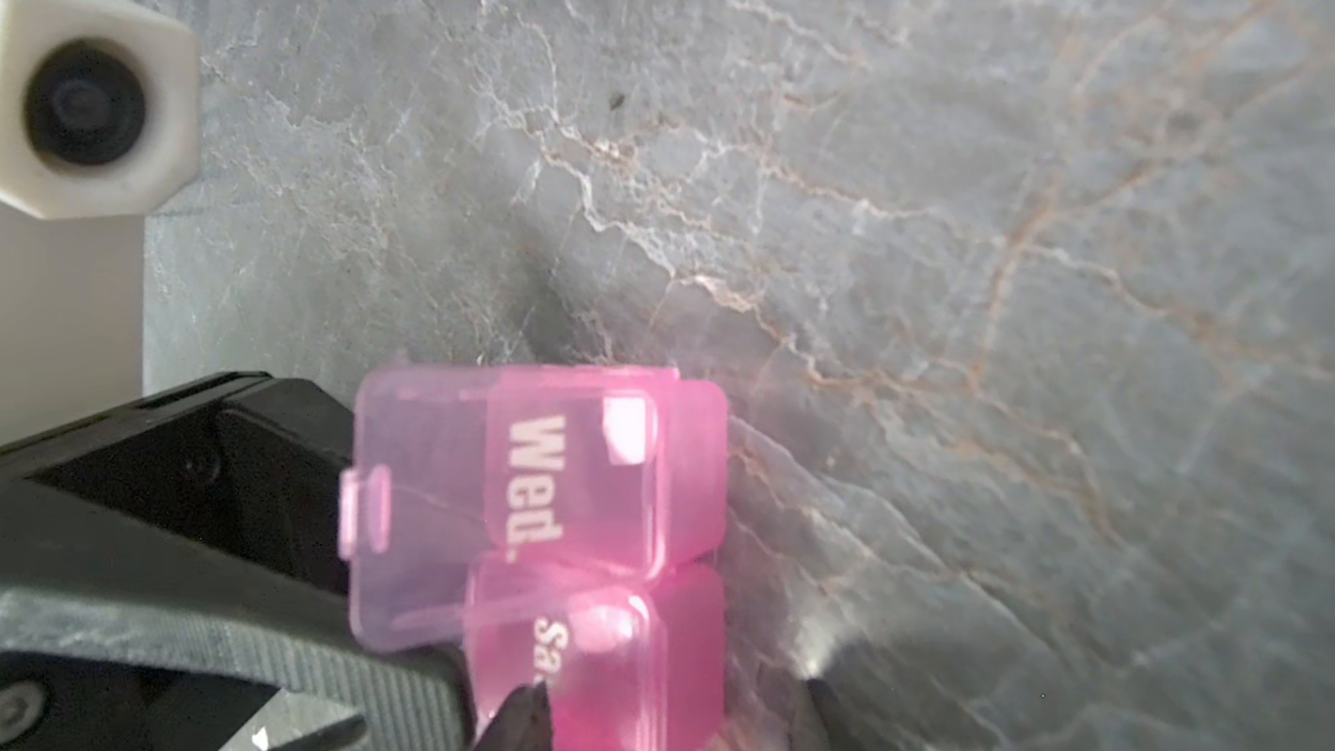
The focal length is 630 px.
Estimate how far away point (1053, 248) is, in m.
0.08
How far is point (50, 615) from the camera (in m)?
0.08
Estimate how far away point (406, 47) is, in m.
0.17
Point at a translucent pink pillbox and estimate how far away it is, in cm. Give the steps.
Position in the image: (540, 467)
Edges: (341, 508), (725, 510)
Apparent size = sqrt((725 - 341)^2 + (510 - 508)^2) = 384 px
Physical size ≈ 5.6 cm
Depth = focal length * physical size / apparent size = 630 * 5.6 / 384 = 9.2 cm
